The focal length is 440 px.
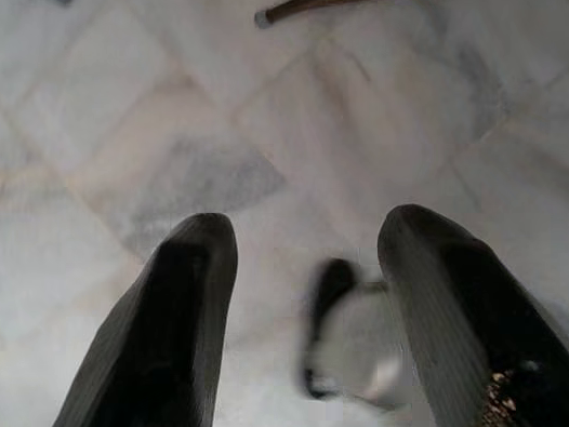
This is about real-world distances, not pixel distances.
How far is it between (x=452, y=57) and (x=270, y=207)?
36.5 centimetres

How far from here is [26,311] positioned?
2.137ft

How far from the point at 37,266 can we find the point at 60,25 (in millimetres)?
378

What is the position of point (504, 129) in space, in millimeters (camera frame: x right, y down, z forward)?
(336, -129, 667)

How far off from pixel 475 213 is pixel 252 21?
450 millimetres

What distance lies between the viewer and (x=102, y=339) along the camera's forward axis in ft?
0.22

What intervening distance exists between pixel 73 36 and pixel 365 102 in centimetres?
46.8

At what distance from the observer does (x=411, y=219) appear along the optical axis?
92 mm

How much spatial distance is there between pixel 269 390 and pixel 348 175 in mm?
334

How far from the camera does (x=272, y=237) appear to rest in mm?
654

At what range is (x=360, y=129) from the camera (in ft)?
2.17

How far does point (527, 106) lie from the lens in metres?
0.68

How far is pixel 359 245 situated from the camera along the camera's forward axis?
0.65 meters

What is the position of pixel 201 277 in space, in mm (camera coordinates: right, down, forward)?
(-13, 10, 70)

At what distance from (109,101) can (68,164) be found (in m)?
0.12

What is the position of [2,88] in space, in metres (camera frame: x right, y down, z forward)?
(-0.441, -0.196, 0.668)

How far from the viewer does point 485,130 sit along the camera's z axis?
664 mm

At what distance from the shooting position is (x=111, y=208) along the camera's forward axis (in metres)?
0.66
